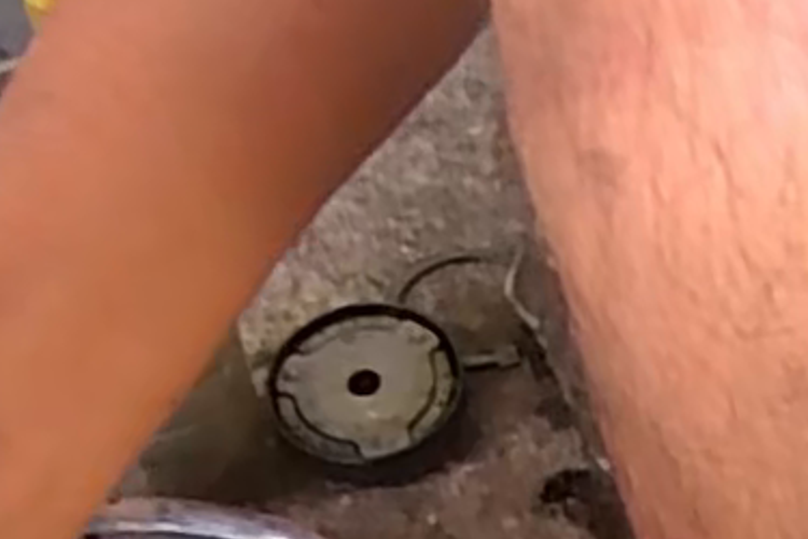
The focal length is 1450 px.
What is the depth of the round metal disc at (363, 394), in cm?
83.1
